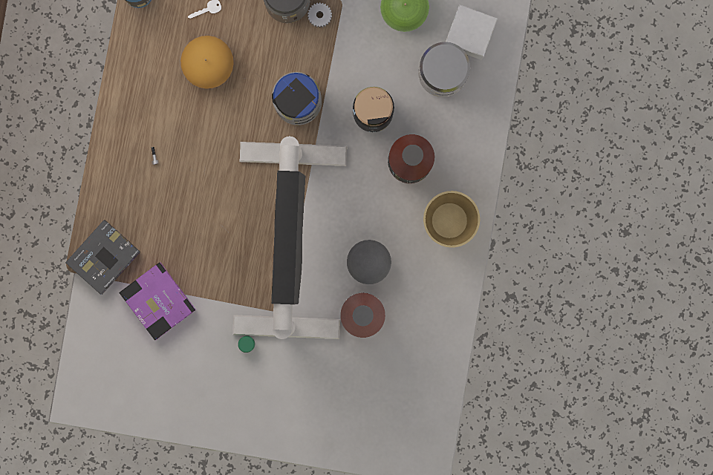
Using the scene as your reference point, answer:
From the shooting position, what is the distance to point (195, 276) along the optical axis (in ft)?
12.996

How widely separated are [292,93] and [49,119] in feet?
3.771

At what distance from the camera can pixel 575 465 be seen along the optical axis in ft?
15.973

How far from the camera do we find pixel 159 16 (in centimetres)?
396.8

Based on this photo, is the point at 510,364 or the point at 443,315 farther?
the point at 510,364

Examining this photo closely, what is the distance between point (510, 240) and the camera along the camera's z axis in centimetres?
487.6

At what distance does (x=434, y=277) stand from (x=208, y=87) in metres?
0.442

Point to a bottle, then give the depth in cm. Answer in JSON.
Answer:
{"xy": [411, 159], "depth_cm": 376.4}

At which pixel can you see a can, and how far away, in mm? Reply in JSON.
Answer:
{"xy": [443, 69], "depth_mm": 3857}

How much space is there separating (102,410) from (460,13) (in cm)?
79.9

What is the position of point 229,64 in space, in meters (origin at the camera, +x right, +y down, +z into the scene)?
(-0.188, -0.257, 3.913)

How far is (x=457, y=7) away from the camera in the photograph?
3.969 m

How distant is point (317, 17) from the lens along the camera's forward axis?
3950 millimetres

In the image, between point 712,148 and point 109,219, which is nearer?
point 109,219

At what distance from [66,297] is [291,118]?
1151 millimetres

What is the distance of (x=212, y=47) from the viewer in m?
3.899

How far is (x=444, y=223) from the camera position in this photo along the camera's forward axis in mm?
3959

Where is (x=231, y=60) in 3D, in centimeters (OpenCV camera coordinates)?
(-18.6, -26.3, 391.7)
